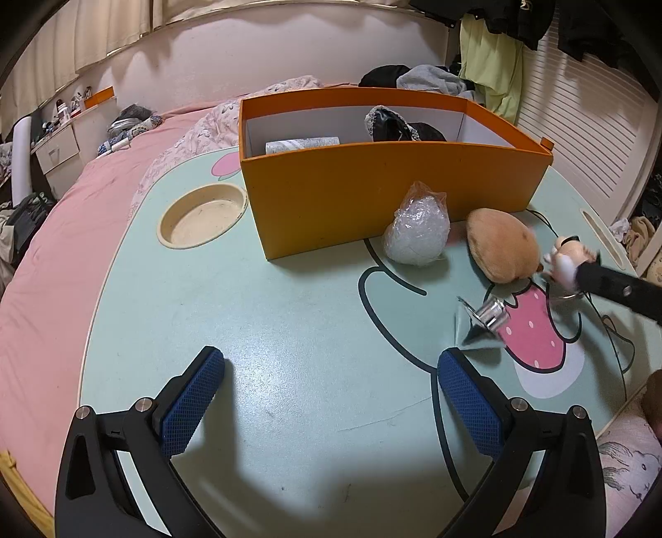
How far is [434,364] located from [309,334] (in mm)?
63

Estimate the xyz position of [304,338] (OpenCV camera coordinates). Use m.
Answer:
(-0.012, 0.029, 0.120)

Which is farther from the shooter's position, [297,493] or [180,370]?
[180,370]

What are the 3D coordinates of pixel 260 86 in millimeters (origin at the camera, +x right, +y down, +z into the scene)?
(-344, -959, 987)

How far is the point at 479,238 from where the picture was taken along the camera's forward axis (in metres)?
0.136

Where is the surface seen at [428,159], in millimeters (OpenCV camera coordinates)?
(52, -62, 116)

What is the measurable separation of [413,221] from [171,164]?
69.1 cm

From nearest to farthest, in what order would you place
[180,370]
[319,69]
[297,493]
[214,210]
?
[297,493]
[180,370]
[214,210]
[319,69]

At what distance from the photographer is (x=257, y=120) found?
181 mm

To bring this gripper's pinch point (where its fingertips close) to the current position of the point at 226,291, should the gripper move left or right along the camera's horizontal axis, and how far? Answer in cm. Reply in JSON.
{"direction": "left", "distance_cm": 5.8}

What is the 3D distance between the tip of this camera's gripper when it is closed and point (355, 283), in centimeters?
3.6

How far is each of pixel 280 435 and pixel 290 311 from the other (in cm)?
6.2

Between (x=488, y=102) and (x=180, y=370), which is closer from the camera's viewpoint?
(x=180, y=370)

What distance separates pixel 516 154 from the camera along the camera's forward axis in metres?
0.125

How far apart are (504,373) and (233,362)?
14.0cm

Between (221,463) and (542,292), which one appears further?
(542,292)

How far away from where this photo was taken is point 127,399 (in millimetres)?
92

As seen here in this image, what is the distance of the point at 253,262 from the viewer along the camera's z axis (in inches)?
5.88

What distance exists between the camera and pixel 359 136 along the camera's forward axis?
0.222 m

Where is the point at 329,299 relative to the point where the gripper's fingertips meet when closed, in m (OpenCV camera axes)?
(0.001, -0.023, 0.003)

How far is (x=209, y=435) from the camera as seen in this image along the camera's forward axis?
0.290 ft

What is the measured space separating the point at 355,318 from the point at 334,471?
7.4 cm

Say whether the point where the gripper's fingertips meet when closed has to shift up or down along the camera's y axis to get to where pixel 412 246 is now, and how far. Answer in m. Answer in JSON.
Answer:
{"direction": "up", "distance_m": 0.050}

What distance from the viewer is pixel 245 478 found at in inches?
3.07

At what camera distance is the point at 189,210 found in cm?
19.7

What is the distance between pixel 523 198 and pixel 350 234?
0.169 meters

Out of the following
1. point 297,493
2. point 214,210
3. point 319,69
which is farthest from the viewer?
point 319,69
